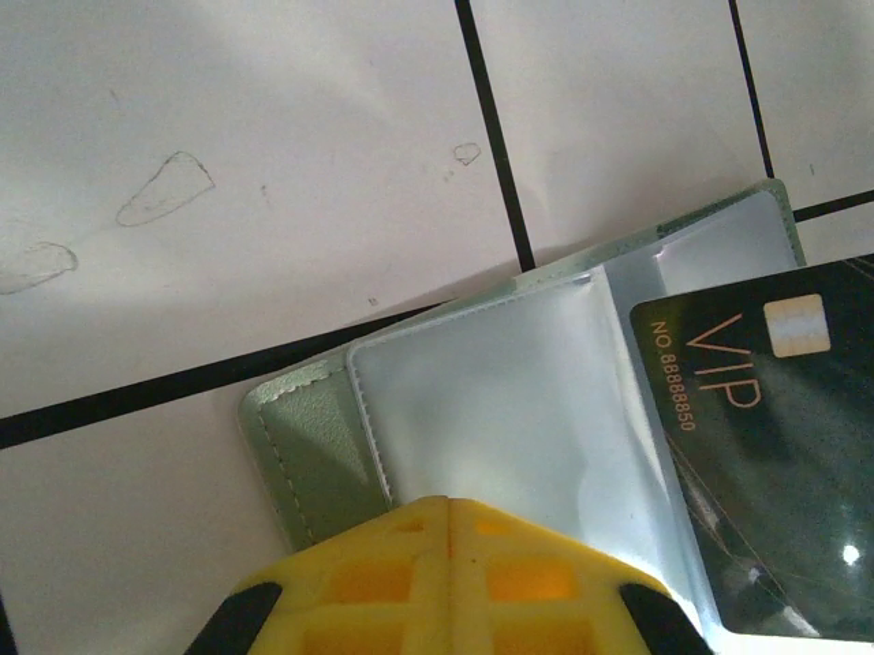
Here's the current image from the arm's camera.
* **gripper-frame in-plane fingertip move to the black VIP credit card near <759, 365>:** Right: 5.7 cm, then up: 2.4 cm.
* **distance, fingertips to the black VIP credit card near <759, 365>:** 6.4 cm.
